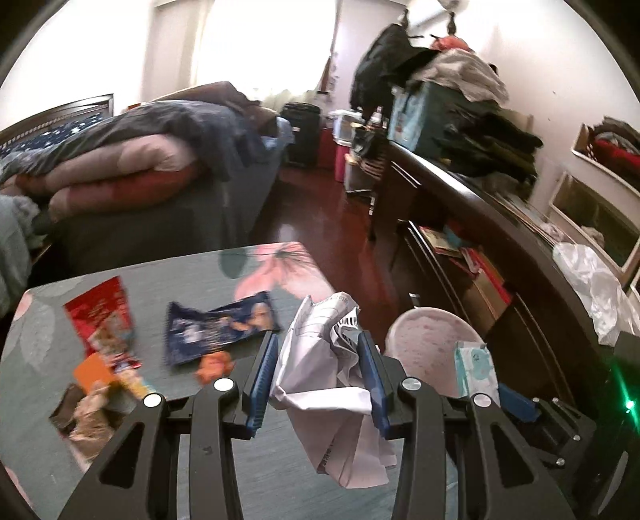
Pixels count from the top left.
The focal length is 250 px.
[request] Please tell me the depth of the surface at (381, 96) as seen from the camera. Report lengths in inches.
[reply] 46.3 in
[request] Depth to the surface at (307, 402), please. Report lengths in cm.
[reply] 8.2 cm
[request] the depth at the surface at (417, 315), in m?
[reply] 0.458 m
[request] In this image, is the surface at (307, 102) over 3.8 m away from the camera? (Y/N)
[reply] N
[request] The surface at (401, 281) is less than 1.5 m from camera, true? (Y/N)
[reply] Y
